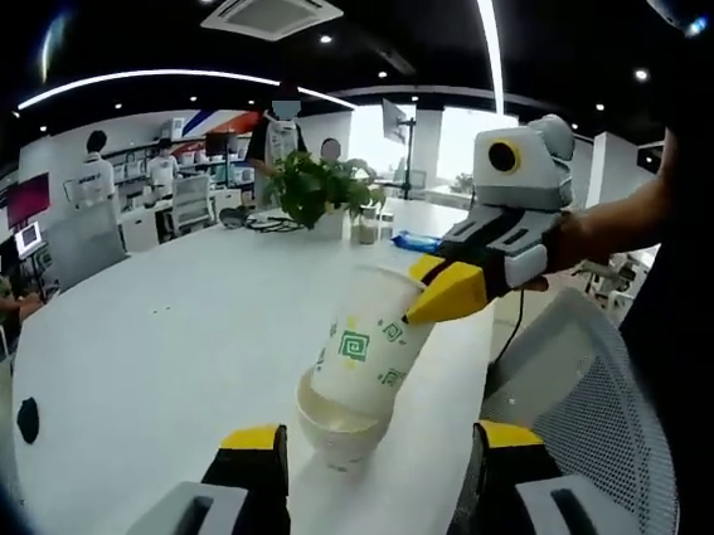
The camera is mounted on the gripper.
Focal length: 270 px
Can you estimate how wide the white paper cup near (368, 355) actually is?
2.1 inches.
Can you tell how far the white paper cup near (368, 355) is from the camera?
5.9 inches.
